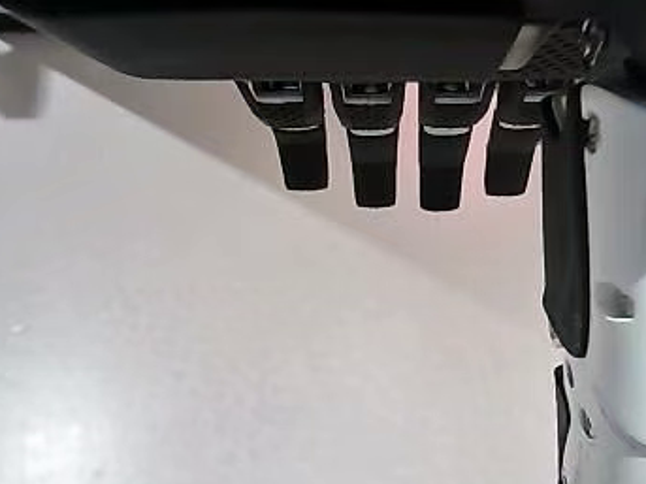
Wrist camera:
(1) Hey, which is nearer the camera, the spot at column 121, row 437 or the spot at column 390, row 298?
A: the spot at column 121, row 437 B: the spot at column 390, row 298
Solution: A: the spot at column 121, row 437
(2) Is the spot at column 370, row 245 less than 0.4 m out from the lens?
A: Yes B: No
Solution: B: No
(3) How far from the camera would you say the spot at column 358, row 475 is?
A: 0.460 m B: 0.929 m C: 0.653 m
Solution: C: 0.653 m
